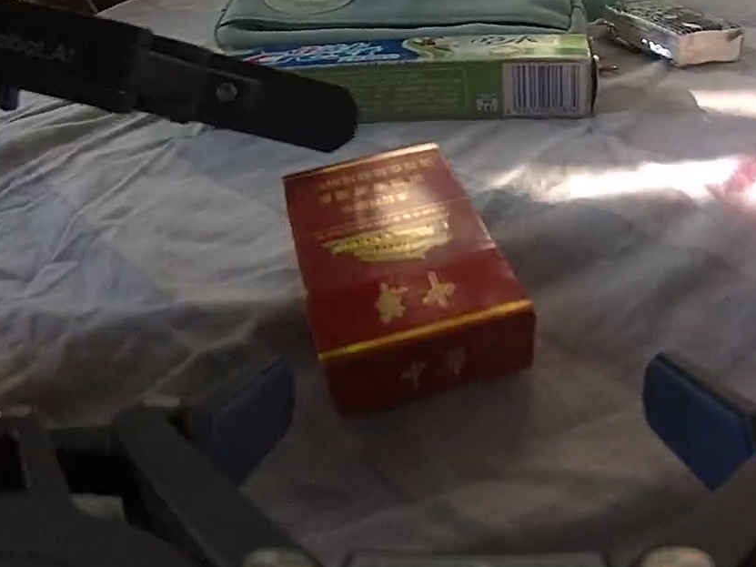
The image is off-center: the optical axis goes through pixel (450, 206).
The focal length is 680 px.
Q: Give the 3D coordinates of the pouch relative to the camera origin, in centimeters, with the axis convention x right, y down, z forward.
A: [-12.1, -13.0, 40.5]
